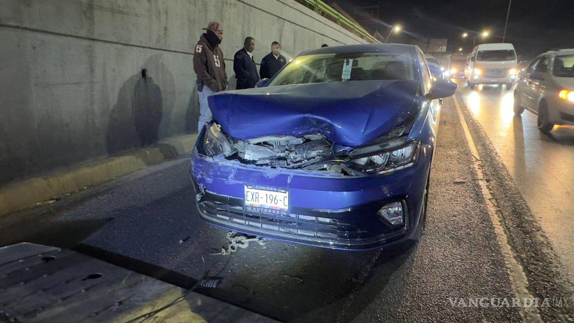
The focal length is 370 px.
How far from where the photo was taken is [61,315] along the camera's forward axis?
6.84 ft

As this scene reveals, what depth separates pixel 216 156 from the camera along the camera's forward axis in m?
2.68

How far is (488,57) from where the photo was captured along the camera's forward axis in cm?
1833

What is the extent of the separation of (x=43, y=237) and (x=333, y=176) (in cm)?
256

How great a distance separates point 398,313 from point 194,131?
559 cm

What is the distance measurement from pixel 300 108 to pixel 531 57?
53241 millimetres

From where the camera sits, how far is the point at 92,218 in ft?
11.4

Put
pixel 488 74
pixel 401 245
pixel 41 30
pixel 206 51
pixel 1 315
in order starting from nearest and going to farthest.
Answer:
pixel 1 315
pixel 401 245
pixel 41 30
pixel 206 51
pixel 488 74

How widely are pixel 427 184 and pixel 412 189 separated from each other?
612mm

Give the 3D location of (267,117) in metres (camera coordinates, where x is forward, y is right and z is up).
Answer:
(2.60, -0.14, 0.31)

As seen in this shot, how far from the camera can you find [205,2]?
684 centimetres

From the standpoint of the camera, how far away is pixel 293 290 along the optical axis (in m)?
2.37

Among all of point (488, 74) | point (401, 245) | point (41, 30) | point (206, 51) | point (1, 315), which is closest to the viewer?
point (1, 315)

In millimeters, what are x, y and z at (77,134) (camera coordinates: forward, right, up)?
(4430, -2521, 324)

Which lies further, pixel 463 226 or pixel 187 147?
pixel 187 147

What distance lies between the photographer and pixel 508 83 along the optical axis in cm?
1780

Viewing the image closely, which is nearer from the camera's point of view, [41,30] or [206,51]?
[41,30]

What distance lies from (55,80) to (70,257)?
2.32 meters

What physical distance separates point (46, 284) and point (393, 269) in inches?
91.3

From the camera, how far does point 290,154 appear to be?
2.53m

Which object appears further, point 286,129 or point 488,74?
point 488,74

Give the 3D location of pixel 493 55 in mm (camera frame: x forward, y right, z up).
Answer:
(18297, 10305, 5304)

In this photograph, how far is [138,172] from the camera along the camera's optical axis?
16.4ft
